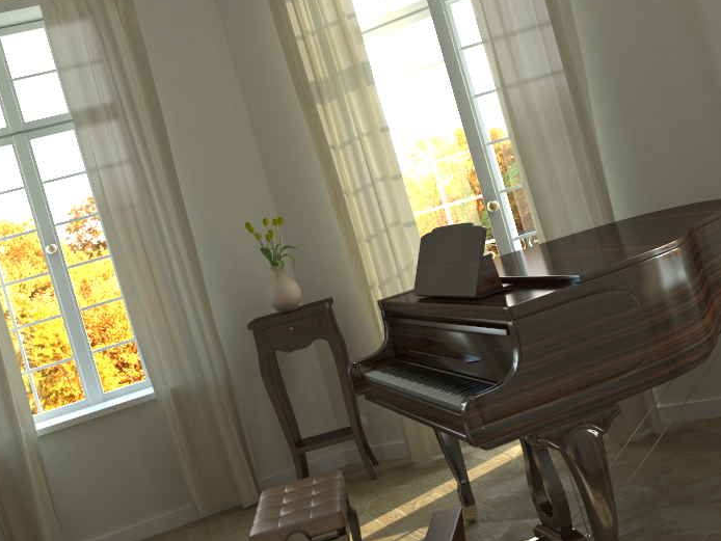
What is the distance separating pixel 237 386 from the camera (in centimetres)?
601

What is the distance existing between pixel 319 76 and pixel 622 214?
1.98 metres

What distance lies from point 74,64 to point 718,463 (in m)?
4.26

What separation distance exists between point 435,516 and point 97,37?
4.83m

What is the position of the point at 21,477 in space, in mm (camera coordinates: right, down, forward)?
(-1968, 1197, 5391)

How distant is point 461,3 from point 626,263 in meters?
2.66

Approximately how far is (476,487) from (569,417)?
1.99 m

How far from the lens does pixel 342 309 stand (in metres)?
6.00

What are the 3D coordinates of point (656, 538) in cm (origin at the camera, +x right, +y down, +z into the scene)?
(119, 108, 378)

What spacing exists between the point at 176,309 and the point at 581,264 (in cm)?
305

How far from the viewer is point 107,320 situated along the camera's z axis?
6.10 meters

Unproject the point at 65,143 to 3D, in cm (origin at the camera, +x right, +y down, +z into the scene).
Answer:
(-195, -84, 604)

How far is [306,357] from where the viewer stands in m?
6.14

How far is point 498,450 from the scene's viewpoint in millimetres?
5558

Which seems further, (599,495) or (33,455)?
(33,455)

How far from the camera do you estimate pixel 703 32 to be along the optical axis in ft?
15.3

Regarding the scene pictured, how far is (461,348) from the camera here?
361cm

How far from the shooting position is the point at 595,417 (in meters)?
3.17

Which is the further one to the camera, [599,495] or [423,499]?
[423,499]

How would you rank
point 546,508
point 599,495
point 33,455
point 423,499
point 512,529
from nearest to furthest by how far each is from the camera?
point 599,495 → point 546,508 → point 512,529 → point 423,499 → point 33,455

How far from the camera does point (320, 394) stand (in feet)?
20.2

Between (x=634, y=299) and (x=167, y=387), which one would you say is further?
(x=167, y=387)

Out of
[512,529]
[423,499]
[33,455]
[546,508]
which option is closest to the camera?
[546,508]
